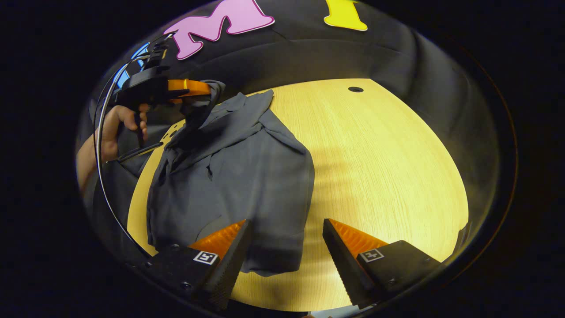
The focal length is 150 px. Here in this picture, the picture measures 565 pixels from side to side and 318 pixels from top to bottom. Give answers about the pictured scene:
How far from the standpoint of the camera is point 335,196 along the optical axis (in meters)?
0.186

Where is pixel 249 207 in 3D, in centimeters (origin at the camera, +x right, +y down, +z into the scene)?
(-5.3, 7.9, 20.2)

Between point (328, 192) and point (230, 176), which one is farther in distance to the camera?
point (230, 176)

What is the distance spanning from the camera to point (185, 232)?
0.644ft

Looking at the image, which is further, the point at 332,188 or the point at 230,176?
the point at 230,176

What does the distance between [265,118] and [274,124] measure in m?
0.041

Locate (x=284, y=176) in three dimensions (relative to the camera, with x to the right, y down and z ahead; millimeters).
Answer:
(2, 26, 229)

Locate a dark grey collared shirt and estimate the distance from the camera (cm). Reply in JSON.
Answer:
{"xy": [238, 176], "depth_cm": 25.5}

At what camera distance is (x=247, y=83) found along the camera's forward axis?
0.486m

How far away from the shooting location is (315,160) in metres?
0.236

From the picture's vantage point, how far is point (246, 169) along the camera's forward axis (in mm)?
262

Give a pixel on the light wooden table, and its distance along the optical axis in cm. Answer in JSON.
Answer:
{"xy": [388, 159], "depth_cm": 19.6}

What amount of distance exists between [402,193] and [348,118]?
0.218m

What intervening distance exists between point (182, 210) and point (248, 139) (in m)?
0.242

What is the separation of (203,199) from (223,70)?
1.695 feet

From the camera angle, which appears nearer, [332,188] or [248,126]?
[332,188]

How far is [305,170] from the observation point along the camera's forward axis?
8.78 inches

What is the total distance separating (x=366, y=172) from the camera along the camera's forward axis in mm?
196

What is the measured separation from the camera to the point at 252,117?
34.5cm
